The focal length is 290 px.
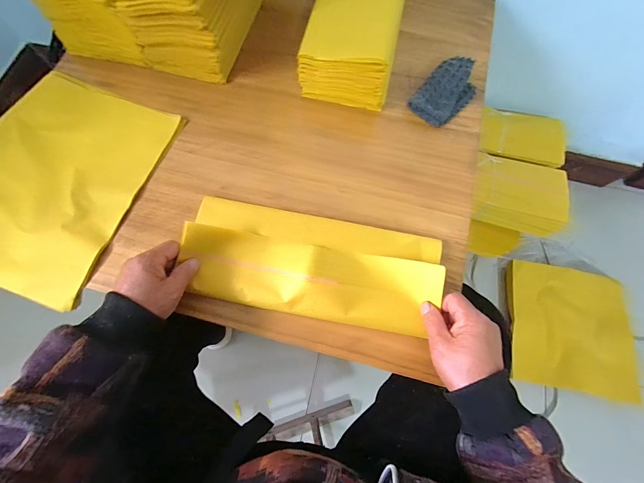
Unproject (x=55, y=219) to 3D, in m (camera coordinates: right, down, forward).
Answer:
(-0.348, -0.029, 0.381)

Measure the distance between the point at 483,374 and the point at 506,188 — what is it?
0.52m

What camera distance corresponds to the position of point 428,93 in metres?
0.43

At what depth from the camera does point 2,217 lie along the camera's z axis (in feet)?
1.23

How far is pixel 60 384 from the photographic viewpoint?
0.24 meters

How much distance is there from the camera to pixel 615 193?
983 mm

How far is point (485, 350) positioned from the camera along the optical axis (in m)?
0.28

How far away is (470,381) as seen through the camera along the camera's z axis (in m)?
0.27

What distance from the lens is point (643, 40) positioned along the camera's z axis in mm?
759

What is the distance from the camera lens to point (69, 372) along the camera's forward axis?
0.804 feet

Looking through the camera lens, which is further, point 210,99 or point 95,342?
point 210,99

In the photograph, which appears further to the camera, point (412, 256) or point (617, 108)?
point (617, 108)

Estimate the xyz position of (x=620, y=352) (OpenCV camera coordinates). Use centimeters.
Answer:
(73.8, 27.4, 72.2)

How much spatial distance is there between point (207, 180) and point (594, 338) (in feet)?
3.20

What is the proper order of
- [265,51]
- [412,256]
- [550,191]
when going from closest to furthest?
[412,256]
[265,51]
[550,191]

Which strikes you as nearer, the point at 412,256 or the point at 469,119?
the point at 412,256

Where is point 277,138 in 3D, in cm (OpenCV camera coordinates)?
(-6.6, -15.4, 43.7)

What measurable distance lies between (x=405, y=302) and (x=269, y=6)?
539mm

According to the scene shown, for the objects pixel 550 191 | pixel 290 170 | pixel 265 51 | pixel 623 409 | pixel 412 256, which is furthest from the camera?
pixel 623 409

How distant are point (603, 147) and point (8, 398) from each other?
1.31 m

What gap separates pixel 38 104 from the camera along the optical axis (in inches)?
17.52

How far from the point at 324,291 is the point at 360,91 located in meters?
0.29

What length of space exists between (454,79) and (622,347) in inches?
31.21
